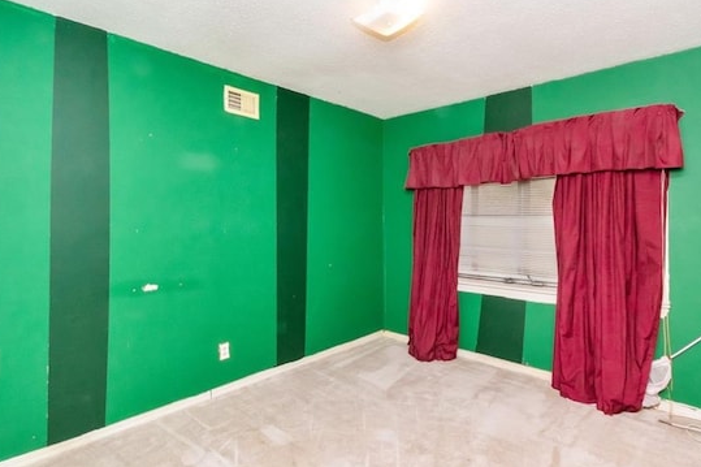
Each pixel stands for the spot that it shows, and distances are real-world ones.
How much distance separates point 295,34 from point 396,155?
6.21 feet

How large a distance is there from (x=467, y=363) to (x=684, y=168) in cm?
209

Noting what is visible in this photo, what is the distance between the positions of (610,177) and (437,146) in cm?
139

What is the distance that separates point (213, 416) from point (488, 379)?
2025 mm

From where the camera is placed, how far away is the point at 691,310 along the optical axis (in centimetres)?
232

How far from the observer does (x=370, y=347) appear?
362 cm

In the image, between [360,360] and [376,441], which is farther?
[360,360]

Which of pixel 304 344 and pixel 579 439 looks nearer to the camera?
pixel 579 439

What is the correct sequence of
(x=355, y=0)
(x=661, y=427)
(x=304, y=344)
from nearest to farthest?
(x=355, y=0)
(x=661, y=427)
(x=304, y=344)

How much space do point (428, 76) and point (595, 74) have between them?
3.87ft

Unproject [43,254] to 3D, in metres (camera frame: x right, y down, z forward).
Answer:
(-1.63, 0.11, 1.98)

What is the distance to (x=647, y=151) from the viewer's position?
2.31 meters

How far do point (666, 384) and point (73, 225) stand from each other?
375 centimetres

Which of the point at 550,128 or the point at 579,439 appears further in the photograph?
the point at 550,128

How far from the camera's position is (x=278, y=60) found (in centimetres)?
252

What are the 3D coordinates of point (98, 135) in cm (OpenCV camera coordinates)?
(-145, -56, 214)

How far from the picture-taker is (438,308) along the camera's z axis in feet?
11.0

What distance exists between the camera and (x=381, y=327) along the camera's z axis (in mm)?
4003

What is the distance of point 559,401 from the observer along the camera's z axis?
2525mm

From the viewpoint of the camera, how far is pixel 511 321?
3.07 meters

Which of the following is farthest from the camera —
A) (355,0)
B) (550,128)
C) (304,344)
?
(304,344)

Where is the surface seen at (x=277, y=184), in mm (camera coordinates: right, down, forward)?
(-592, -401, 3021)

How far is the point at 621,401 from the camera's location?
7.71 ft
